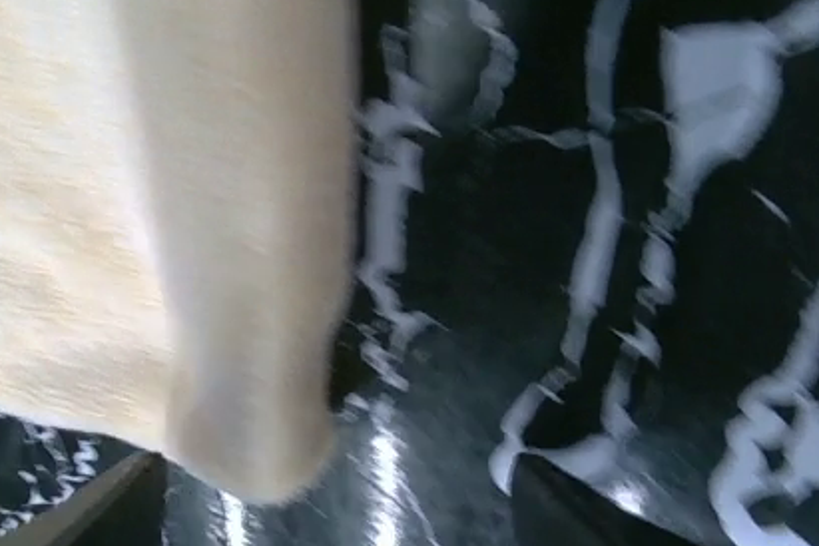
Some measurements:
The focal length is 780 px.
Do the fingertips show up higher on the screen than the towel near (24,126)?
No.

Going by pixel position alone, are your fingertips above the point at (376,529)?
Yes.

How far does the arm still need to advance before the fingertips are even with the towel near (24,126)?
38 mm.

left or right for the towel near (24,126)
left

